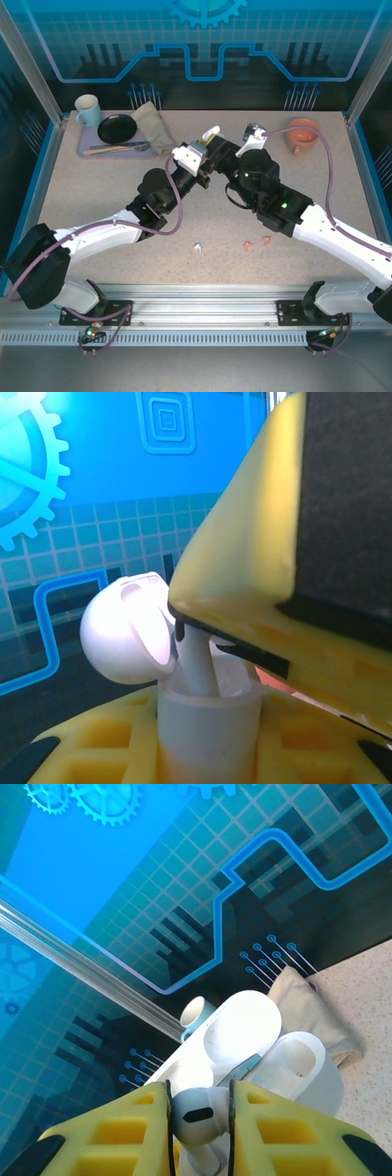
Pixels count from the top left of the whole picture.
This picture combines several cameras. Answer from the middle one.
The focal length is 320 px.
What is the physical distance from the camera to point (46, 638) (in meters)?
0.503

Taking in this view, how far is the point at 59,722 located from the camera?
533mm

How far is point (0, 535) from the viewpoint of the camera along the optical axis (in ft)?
1.469

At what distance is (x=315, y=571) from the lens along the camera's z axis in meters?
0.026

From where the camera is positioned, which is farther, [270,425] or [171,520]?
[171,520]

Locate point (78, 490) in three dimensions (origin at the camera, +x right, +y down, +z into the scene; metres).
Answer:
(-0.185, -0.153, 0.500)

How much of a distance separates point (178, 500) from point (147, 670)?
0.576m

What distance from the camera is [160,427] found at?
56.6 centimetres

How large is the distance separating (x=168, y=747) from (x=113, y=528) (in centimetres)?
51.8

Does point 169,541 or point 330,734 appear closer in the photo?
point 330,734

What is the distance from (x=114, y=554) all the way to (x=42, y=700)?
263 mm

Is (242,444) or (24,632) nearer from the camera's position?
(24,632)

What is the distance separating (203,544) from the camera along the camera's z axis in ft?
0.160

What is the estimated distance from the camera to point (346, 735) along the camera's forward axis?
0.062m

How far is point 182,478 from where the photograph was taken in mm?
606

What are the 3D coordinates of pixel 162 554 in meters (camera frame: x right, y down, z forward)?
(-0.062, -0.064, 0.606)

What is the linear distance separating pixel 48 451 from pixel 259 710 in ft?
1.699

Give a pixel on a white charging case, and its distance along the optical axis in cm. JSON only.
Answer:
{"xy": [109, 633], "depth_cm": 6.0}
